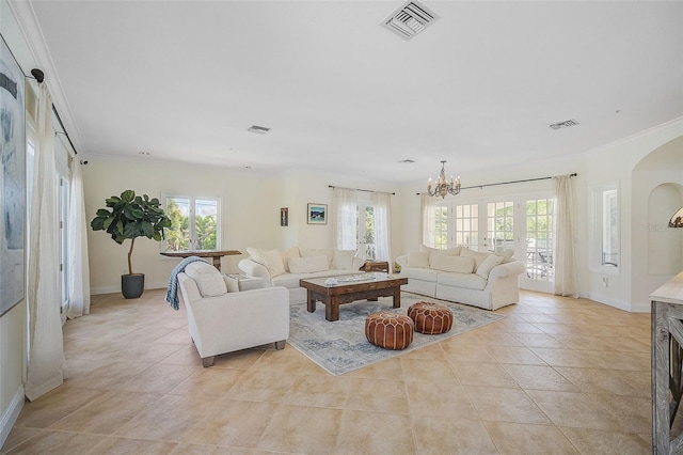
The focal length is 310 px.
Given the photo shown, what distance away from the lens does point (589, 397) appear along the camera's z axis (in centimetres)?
224

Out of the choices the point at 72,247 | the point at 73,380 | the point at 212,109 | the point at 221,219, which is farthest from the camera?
the point at 221,219

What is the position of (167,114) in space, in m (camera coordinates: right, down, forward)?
(-2.07, -1.34, 3.73)

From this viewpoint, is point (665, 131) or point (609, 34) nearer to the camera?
point (609, 34)

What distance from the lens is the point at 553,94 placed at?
3.12 m

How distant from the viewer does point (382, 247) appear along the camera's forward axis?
8383mm

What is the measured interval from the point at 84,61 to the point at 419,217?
7.06 meters

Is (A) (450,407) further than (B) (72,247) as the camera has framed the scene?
No

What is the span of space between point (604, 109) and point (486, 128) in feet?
3.97

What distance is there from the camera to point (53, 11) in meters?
1.98

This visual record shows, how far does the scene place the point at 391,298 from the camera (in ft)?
17.8

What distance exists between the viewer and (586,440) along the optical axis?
180 cm

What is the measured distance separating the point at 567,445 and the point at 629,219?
4.32 metres

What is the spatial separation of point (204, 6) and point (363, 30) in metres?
1.01

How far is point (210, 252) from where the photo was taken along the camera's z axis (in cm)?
596

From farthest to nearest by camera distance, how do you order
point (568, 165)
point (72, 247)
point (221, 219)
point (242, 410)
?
point (221, 219)
point (568, 165)
point (72, 247)
point (242, 410)

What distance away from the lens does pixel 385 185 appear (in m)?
8.61

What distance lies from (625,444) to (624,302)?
3.89 metres

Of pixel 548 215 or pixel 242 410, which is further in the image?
pixel 548 215

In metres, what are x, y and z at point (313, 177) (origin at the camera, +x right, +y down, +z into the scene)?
(-0.64, -1.12, 7.11)

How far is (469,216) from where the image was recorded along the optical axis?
23.9 ft

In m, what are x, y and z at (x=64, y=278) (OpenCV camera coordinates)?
(-3.90, 0.71, 4.43)

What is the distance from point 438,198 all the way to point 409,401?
6.26 metres
